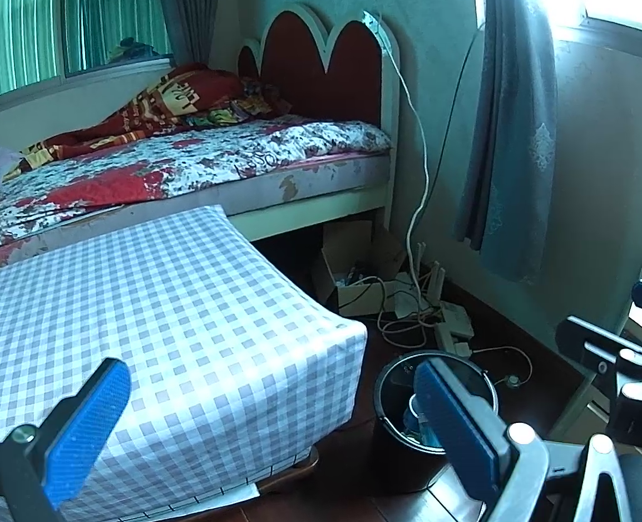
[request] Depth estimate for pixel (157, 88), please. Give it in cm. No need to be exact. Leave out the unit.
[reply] 159
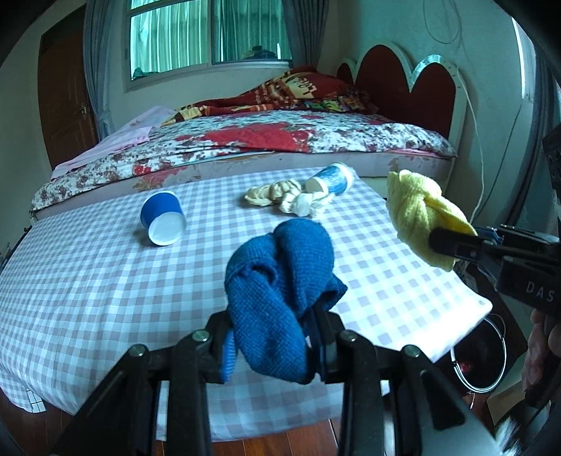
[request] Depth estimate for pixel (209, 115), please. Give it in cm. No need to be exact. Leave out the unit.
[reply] 117
